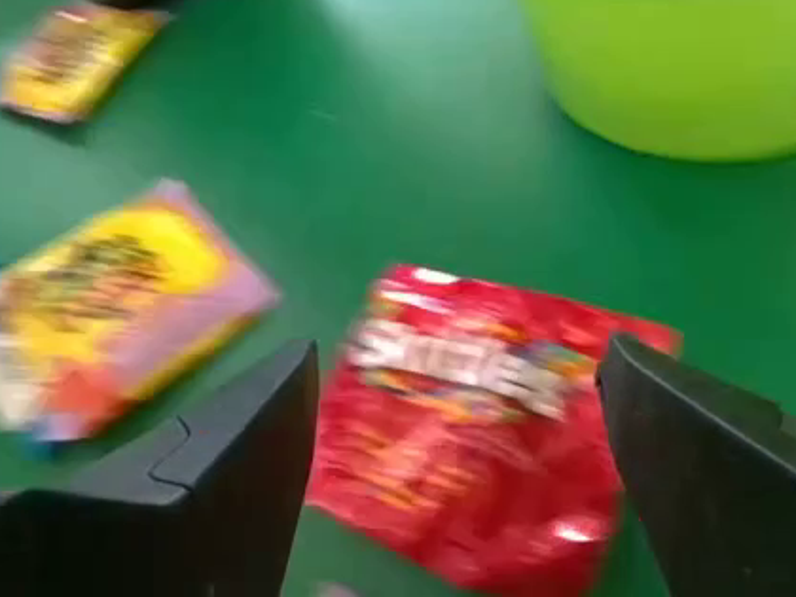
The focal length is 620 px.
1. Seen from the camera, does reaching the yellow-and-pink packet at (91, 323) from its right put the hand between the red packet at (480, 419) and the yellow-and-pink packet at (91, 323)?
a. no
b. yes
b.
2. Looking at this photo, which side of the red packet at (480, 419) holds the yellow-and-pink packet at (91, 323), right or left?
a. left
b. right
a.
